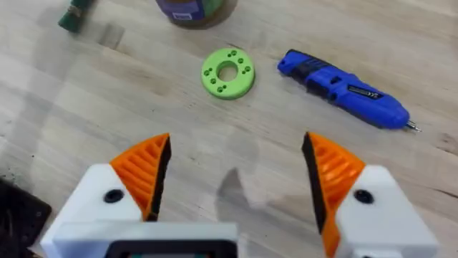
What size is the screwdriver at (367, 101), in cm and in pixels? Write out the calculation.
True size: about 23.8 cm
Opposite edges: (283, 58), (420, 129)
Apparent size = sqrt((420 - 283)^2 + (129 - 58)^2) = 154 px
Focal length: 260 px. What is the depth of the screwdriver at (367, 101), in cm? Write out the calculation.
Depth = focal length * true size / apparent size = 260 * 23.8 / 154 = 40.2 cm
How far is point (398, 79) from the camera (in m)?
0.424
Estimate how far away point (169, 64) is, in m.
0.474
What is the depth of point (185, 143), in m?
0.436
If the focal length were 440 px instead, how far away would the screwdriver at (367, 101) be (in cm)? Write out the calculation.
Depth = focal length * true size / apparent size = 440 * 23.8 / 154 = 68.0 cm
